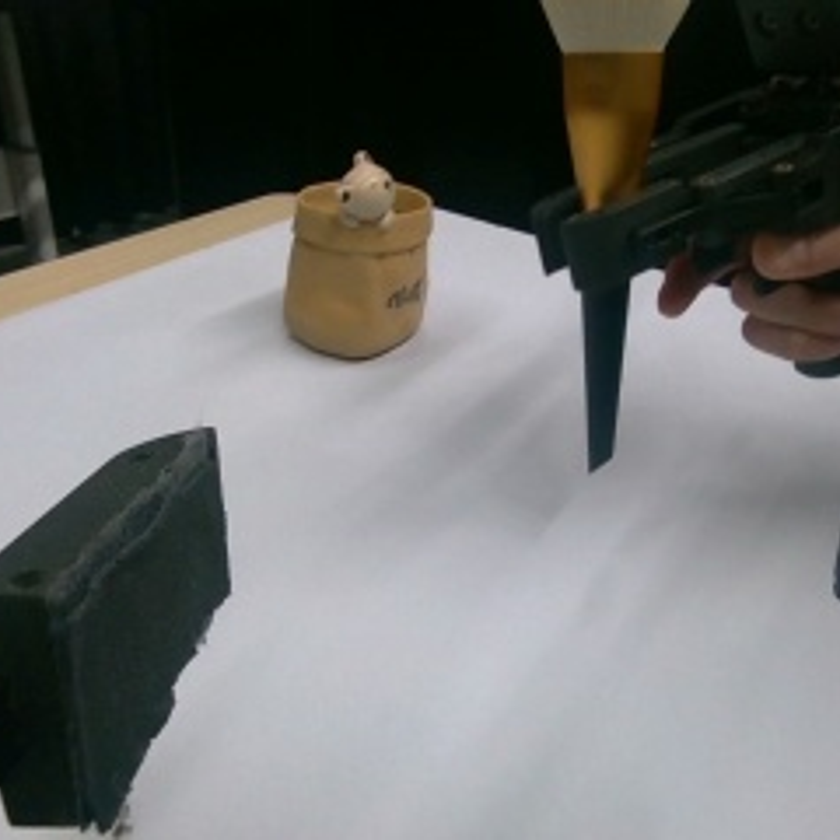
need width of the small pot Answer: Somewhere near 7.0 centimetres.
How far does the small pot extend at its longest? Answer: Around 10.3 centimetres, longest side.
